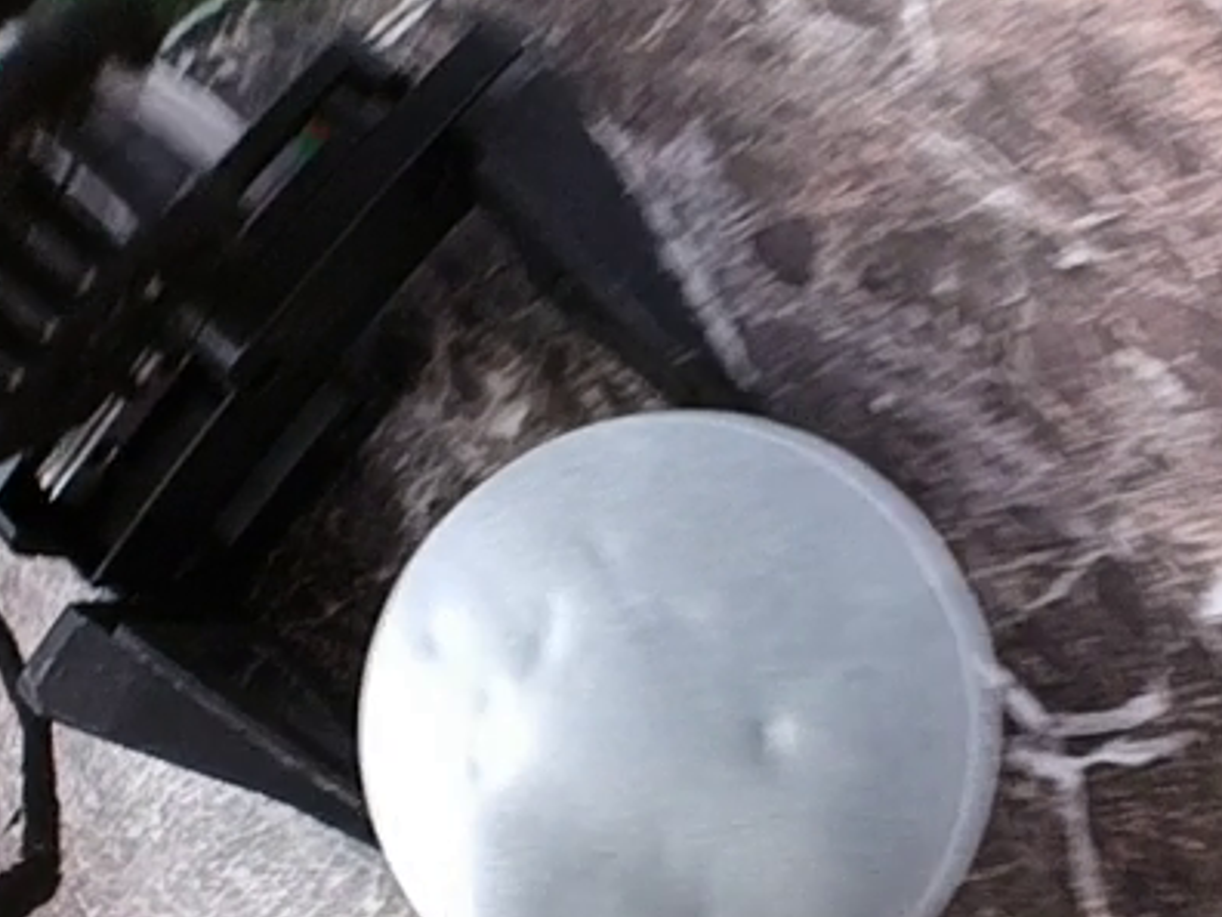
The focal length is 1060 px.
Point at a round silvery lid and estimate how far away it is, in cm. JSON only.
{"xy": [677, 702], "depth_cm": 12.9}
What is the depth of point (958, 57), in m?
0.225
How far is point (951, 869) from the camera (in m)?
0.122
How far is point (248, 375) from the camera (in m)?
0.150
